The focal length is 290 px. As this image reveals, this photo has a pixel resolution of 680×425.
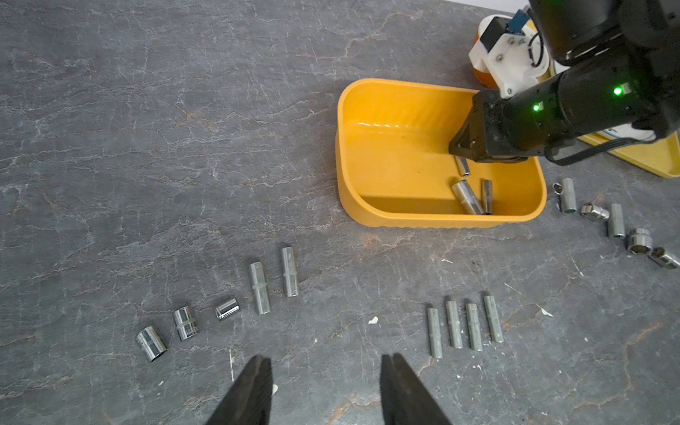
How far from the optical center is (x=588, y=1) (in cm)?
20.9

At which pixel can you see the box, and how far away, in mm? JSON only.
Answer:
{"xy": [442, 221], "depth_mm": 308}

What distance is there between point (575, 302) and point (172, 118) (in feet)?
1.786

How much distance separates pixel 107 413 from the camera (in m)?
0.234

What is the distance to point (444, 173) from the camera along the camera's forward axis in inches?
15.59

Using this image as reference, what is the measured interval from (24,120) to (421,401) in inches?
17.45

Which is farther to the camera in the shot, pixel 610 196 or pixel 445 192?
pixel 610 196

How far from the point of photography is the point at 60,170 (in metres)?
0.283

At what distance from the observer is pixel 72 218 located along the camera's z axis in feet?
0.891

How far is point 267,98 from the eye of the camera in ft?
1.222

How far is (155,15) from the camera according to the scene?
372mm

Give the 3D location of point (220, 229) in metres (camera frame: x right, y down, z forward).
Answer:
(-0.130, 0.017, 0.304)

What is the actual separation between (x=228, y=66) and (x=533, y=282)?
476mm

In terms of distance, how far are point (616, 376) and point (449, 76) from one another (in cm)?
43.0

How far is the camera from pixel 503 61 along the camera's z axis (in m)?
0.331

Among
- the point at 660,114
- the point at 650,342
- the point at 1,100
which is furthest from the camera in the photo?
the point at 650,342

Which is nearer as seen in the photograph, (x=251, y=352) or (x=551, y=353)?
(x=251, y=352)

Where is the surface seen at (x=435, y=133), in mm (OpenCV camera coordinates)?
(132, -104, 406)
